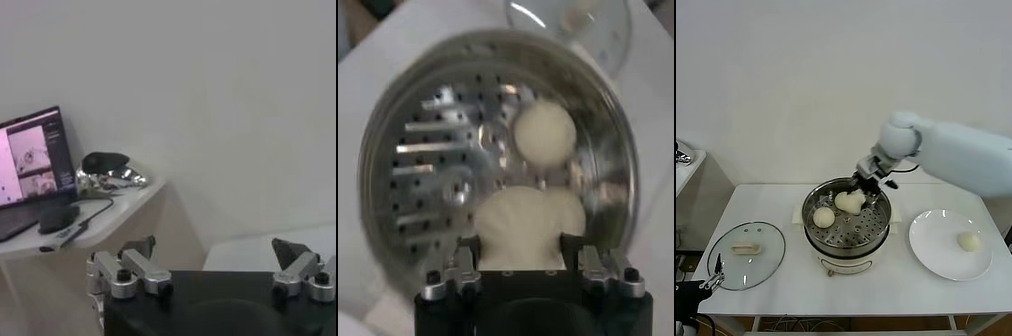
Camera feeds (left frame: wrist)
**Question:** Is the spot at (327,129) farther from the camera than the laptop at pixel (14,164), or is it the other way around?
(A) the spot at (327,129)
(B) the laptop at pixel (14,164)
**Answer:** B

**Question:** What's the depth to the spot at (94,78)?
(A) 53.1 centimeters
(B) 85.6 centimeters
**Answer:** B

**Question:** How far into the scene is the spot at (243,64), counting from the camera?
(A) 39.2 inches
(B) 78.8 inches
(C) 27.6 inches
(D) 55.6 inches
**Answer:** C

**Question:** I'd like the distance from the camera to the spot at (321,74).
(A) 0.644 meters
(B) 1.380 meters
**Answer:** A

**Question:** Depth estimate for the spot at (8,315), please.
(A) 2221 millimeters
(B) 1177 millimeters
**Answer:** B

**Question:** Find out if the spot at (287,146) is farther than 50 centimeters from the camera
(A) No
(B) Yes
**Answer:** B

